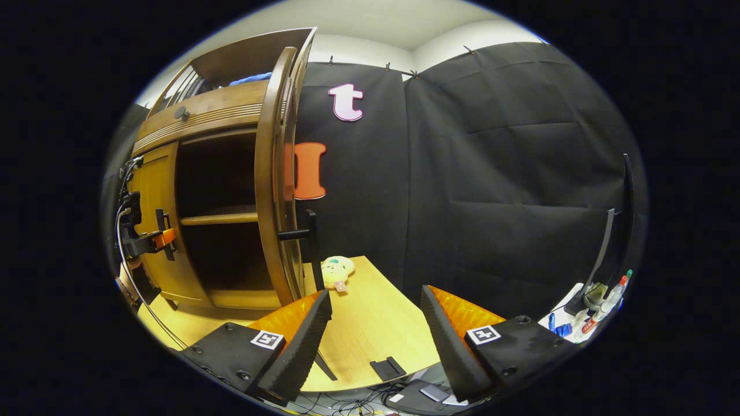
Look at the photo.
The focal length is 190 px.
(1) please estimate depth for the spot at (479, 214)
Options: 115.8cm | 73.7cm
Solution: 73.7cm
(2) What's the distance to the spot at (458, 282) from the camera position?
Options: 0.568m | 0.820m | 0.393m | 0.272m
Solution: 0.820m
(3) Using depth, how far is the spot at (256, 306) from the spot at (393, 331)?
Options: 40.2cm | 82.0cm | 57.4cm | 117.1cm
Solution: 40.2cm
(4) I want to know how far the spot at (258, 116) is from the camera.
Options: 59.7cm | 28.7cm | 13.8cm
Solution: 28.7cm
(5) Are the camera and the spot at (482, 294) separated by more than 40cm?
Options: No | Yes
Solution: Yes
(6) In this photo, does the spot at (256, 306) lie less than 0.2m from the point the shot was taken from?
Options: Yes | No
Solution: No
